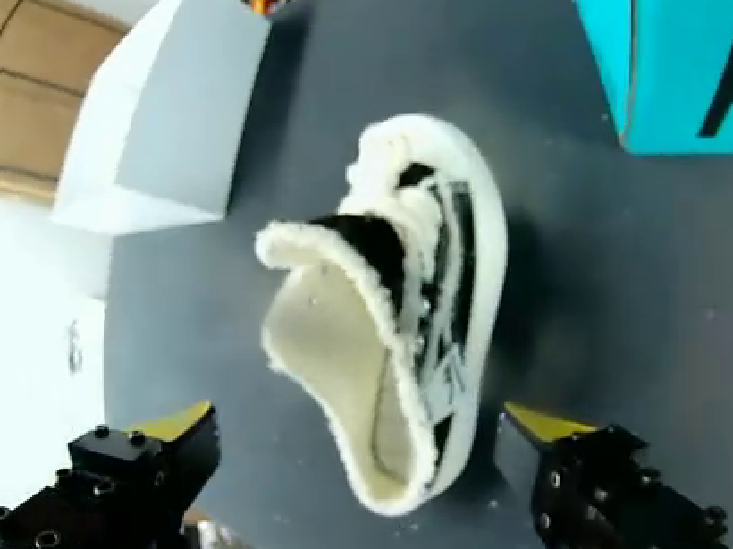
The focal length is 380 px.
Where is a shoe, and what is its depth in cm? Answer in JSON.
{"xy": [395, 303], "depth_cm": 15.9}
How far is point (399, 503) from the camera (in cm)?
20.2
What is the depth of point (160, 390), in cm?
46.4
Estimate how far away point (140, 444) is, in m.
0.073
